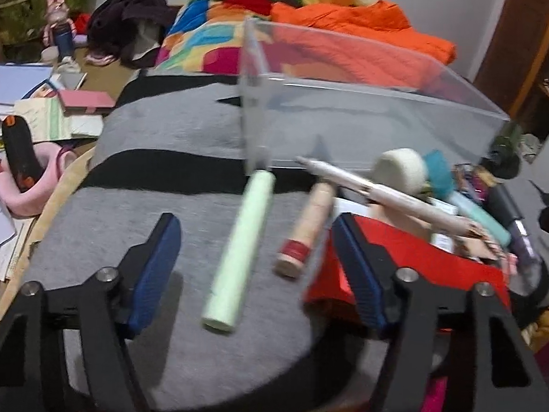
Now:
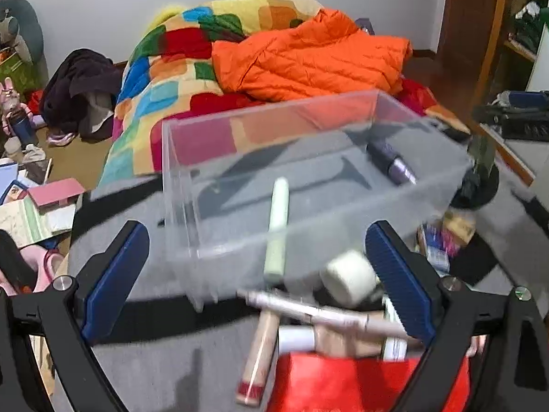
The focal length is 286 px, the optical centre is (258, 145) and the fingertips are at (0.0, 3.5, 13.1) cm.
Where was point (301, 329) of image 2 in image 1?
[354, 203]
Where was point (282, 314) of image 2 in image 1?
[338, 184]
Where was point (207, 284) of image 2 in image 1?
[266, 150]
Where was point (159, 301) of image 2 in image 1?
[210, 161]
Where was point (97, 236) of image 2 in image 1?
[146, 105]
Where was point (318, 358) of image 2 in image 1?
[377, 223]
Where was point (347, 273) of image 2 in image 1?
[404, 158]
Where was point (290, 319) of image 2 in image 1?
[345, 192]
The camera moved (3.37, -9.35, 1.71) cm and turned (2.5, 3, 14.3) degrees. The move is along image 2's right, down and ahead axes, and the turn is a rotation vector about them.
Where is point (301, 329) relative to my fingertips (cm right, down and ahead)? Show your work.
Match in image 1: (354, 203)
Lens distortion: too large to triangulate
Estimated depth ≈ 15.9 cm
Right of the camera ≈ 2.8 cm
Down from the camera ≈ 12.2 cm
Offset = (right, down, depth) − fingertips = (2.8, 12.2, 15.9) − (0.0, 3.5, 13.1) = (2.8, 8.7, 2.8) cm
Would closing now pinch that exact spot? no
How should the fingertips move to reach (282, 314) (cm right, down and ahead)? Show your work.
Match in image 1: (338, 184)
Lens distortion: too large to triangulate
Estimated depth ≈ 17.3 cm
Right of the camera ≈ 1.7 cm
Down from the camera ≈ 11.7 cm
Offset = (right, down, depth) − fingertips = (1.7, 11.7, 17.3) − (0.0, 3.5, 13.1) = (1.7, 8.2, 4.2) cm
Would closing now pinch that exact spot? no
